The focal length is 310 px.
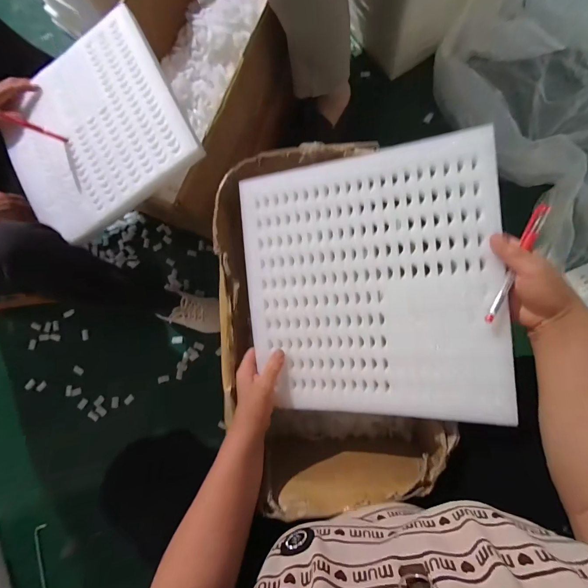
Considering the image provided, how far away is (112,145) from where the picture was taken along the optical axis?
568 millimetres

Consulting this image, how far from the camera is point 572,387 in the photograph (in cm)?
33.3

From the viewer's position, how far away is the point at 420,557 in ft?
0.813

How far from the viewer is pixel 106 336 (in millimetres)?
887

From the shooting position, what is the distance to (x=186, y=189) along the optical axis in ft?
2.027

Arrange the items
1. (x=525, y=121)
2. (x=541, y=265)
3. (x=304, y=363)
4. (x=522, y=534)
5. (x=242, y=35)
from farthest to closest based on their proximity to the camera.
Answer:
(x=525, y=121) > (x=242, y=35) > (x=304, y=363) > (x=541, y=265) > (x=522, y=534)

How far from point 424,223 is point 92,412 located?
36.81 inches

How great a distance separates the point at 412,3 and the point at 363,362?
82.9 cm

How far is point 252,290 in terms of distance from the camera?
0.472 m

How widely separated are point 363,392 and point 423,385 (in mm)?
78

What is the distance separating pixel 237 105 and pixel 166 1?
0.346 m

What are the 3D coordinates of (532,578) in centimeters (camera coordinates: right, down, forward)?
(16.2, 19.3, 21.3)

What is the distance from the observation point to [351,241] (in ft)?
1.394

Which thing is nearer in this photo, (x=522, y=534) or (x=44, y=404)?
(x=522, y=534)

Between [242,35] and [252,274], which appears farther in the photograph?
[242,35]

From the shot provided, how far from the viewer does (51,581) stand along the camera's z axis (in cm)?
78.3

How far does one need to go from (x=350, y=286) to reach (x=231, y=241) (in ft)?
0.666

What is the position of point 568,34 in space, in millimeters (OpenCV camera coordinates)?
(680, -643, 778)

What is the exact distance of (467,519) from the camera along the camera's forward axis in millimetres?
276

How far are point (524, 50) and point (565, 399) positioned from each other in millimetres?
918

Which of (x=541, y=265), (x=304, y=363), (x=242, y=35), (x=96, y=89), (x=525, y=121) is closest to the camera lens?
(x=541, y=265)

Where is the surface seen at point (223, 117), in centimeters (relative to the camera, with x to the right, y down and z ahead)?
(-13.9, -35.0, 62.3)

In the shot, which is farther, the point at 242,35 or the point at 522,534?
the point at 242,35
